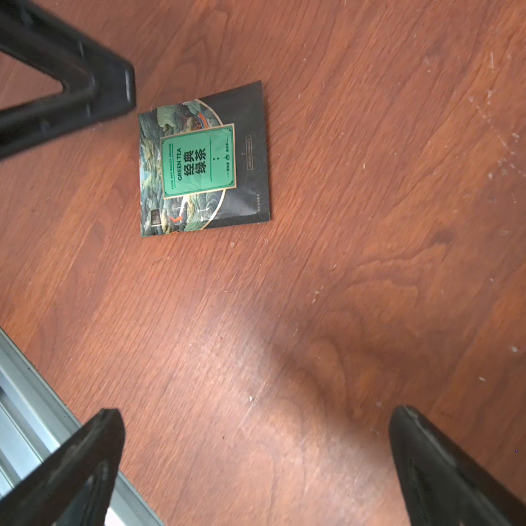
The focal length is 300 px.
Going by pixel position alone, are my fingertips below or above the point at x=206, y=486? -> above
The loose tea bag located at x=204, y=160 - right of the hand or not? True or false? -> false
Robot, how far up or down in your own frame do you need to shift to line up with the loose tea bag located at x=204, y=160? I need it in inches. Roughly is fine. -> 2 up
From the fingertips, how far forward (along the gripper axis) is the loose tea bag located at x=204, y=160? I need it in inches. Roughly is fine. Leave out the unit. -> 5
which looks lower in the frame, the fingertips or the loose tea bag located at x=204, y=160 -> the fingertips
